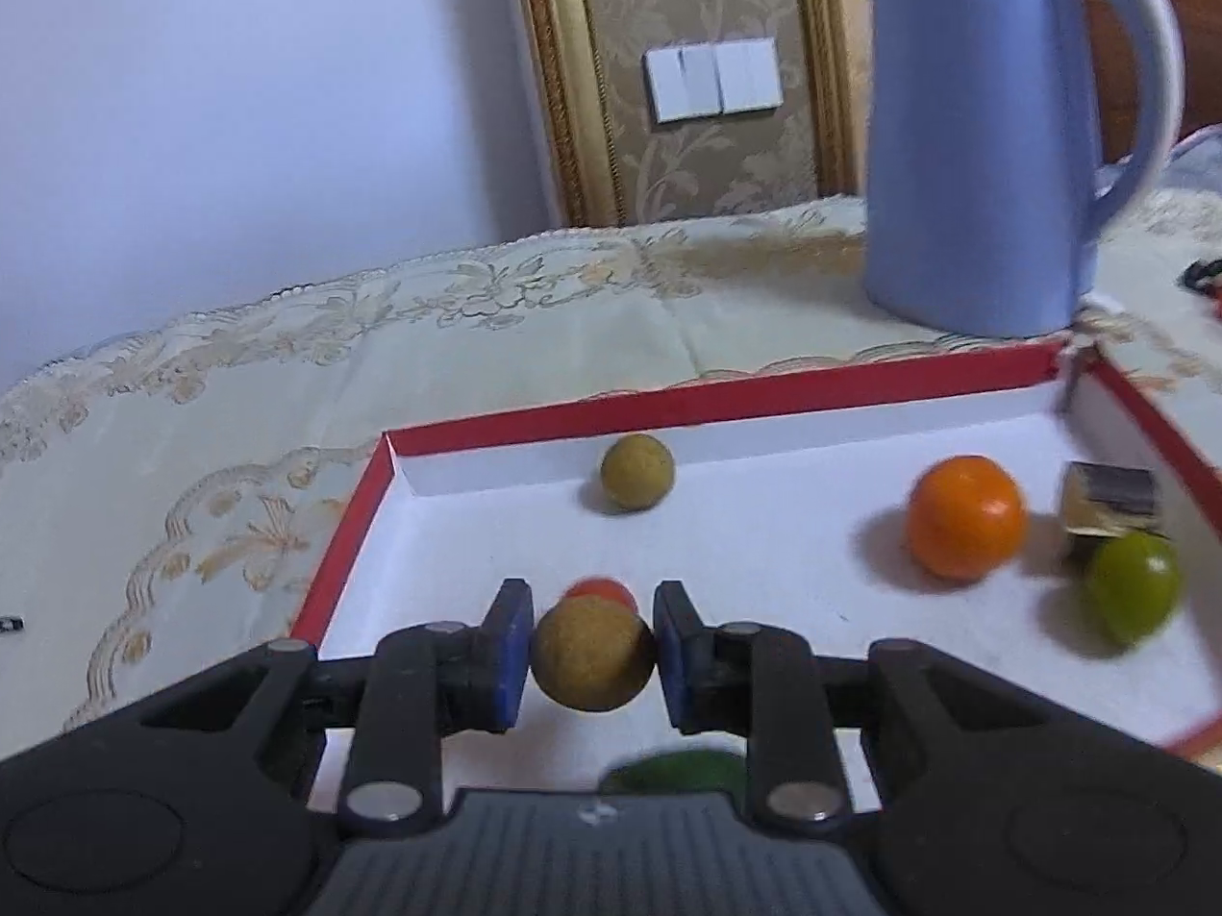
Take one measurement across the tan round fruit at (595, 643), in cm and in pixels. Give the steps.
Real size: about 2.2 cm
Edges: (574, 709), (611, 598)
Size in the image = sqrt((611 - 574)^2 + (709 - 598)^2) = 117 px
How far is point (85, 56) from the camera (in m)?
0.66
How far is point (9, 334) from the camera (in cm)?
78.0
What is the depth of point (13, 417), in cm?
50.6
